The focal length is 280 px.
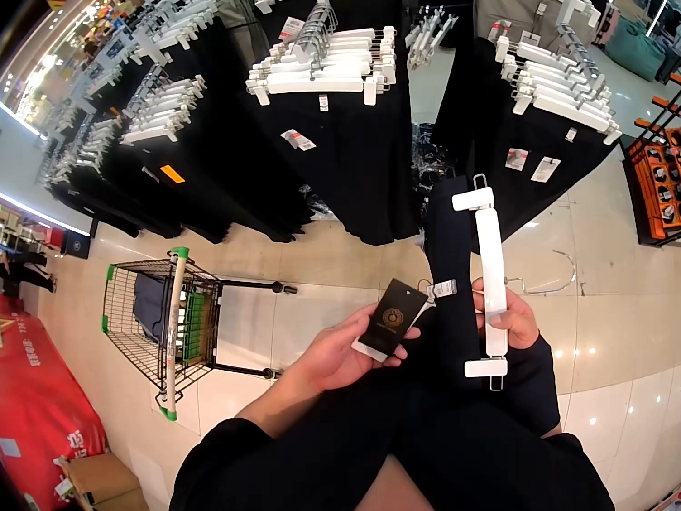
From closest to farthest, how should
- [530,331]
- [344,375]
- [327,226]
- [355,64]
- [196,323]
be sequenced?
[530,331] < [344,375] < [355,64] < [196,323] < [327,226]

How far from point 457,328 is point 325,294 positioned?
4.494ft

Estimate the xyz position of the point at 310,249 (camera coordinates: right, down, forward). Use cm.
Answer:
(-18.3, -3.6, 170.1)

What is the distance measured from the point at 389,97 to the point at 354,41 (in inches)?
7.10

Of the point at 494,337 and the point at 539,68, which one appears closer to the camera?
the point at 494,337

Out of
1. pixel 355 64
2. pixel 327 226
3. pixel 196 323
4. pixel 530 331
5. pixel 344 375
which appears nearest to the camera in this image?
pixel 530 331

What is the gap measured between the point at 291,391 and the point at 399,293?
0.207 metres

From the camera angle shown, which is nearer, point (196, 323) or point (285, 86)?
point (285, 86)

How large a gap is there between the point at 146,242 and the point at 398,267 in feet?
6.751

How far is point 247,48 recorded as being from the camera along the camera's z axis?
0.753 meters

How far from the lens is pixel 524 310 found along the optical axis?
0.308 metres

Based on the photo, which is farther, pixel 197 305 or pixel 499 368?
pixel 197 305

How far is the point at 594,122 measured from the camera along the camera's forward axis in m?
0.342

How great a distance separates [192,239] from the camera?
1.898 m

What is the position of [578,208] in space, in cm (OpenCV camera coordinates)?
(150.5, -31.1, 128.7)

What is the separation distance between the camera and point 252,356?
1613 millimetres

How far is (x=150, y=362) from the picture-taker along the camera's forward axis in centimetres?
96.3

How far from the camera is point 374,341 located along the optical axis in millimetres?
363

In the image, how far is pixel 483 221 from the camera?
343 millimetres

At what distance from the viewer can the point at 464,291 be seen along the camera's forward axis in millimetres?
320

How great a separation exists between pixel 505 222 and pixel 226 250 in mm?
1686

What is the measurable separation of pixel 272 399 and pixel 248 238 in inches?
60.71

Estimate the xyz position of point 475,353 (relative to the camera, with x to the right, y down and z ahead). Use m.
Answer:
(0.180, 0.136, 0.331)
